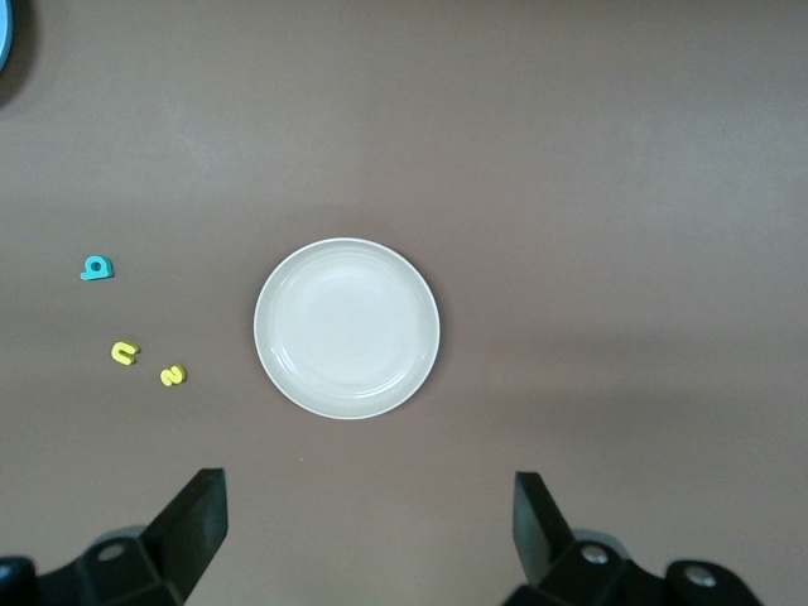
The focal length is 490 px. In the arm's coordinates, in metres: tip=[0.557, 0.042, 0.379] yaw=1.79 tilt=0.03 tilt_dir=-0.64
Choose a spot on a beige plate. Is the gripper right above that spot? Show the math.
Beige plate: pixel (349, 327)
Where the gripper would land: (402, 312)
Error right in the picture ≈ -0.060 m
Error up in the picture ≈ -0.017 m
Picture right, in the arm's axes = (cos(yaw), sin(yaw)) = (cos(1.79), sin(1.79)) = (-0.217, 0.976)
Picture up, in the arm's axes = (-sin(yaw), cos(yaw)) = (-0.976, -0.217)
Move = error right × picture right + error up × picture up = -0.060 × (-0.217, 0.976) + (-0.017) × (-0.976, -0.217) = (0.030, -0.055) m
New position = tip + move = (0.557, 0.042) + (0.030, -0.055) = (0.587, -0.013) m
Length of the move = √(0.030² + (-0.055)²) = 0.063 m
Lined up (within 0.02 m)? 0.063 ≥ 0.02, so no
